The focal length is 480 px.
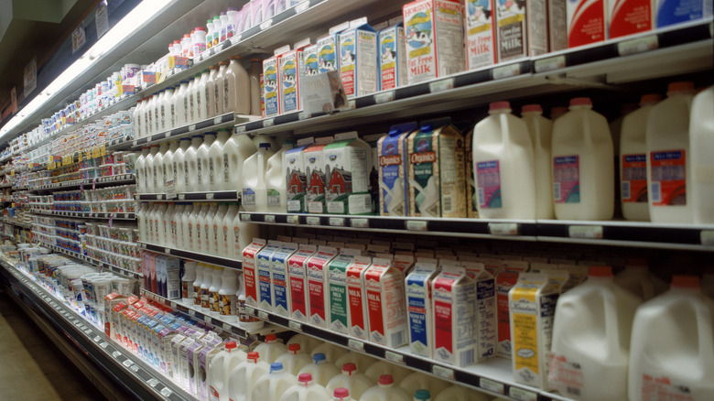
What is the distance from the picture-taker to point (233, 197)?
2850 millimetres

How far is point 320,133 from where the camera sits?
288cm

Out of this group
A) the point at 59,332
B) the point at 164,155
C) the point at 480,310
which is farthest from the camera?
the point at 59,332

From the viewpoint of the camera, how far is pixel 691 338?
1.20m

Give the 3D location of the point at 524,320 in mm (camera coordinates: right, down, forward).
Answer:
(523, 377, 1505)

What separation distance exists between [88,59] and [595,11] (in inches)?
190

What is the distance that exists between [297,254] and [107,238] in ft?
11.5

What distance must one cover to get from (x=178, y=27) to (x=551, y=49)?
3.12 m

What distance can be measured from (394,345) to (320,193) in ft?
2.50

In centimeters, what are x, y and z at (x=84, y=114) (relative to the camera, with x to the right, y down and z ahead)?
(-322, -101, 568)

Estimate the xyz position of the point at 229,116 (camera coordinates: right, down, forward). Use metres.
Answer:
(-0.74, -0.49, 2.79)

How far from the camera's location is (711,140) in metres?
1.12

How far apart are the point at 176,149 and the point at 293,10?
1789 millimetres

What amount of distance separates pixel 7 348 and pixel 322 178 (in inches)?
246

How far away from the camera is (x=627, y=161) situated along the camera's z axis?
1.42 metres

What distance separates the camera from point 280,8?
2527 millimetres

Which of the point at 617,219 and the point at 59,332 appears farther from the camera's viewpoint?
the point at 59,332

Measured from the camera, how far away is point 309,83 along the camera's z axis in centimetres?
207

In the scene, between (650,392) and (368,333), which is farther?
(368,333)

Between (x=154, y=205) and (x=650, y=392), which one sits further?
(x=154, y=205)

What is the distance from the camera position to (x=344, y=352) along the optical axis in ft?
8.11

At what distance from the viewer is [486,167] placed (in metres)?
1.54

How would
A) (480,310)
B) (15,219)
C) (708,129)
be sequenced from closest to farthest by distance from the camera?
(708,129) → (480,310) → (15,219)
